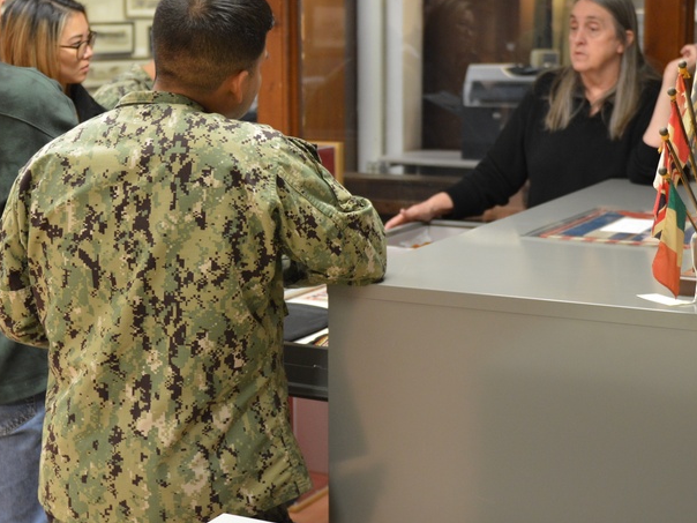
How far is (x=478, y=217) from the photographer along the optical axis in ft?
12.5

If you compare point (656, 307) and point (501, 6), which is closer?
point (656, 307)

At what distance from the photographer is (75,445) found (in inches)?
68.0

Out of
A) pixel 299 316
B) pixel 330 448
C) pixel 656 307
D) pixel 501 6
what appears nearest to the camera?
pixel 656 307

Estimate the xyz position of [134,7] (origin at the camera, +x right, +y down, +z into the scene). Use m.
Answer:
(-0.84, -1.00, 4.53)

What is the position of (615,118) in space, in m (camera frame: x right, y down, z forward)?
(0.71, -0.38, 3.16)

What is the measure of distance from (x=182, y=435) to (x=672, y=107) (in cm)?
84

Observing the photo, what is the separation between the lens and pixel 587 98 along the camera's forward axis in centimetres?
330

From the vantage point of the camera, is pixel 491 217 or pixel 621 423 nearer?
pixel 621 423

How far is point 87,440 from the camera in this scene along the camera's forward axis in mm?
1718

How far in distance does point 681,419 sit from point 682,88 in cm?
47

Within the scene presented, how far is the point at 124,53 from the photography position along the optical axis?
180 inches

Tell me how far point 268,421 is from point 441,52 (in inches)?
97.1

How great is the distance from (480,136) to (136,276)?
251 cm

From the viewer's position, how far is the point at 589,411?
63.6 inches

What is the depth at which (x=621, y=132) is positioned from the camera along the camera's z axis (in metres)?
3.15

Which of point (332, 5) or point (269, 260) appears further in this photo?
point (332, 5)

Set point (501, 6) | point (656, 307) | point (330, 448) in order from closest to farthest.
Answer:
point (656, 307) → point (330, 448) → point (501, 6)

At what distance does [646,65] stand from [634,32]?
96mm

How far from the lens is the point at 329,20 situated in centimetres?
410

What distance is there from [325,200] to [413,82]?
2.45 metres

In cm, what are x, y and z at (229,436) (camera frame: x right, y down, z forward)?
(-17, 26, 171)

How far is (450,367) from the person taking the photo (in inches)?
67.1
